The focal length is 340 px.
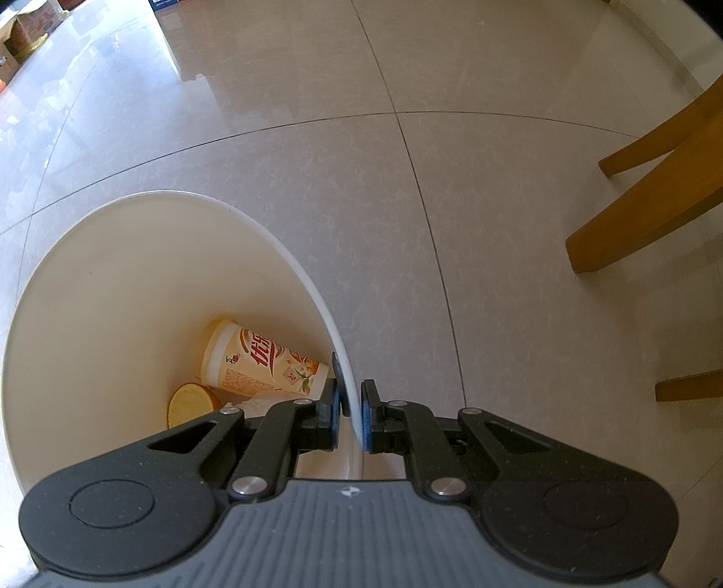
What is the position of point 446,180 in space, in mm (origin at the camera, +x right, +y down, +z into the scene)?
(141, -262, 556)

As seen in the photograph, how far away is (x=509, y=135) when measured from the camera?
23.61 inches

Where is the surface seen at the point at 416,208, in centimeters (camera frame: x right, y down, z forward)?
(8.0, -19.4, 53.3)

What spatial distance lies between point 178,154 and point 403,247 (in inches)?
19.25

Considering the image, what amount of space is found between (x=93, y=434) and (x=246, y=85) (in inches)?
30.32

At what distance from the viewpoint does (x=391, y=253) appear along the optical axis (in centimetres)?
51.2

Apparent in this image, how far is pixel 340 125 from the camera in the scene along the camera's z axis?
56.9 cm

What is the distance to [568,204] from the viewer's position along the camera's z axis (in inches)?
22.47

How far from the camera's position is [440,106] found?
0.609 meters

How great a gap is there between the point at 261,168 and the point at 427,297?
14.57 inches

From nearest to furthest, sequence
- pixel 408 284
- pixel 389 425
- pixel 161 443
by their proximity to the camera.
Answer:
pixel 161 443 < pixel 389 425 < pixel 408 284

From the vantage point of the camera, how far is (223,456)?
70 mm

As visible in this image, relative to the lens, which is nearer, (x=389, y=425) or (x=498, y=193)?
(x=389, y=425)

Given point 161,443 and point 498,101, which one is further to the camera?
point 498,101

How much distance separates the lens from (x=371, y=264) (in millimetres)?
507

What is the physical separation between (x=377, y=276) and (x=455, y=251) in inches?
5.36

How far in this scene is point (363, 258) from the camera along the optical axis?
508 millimetres
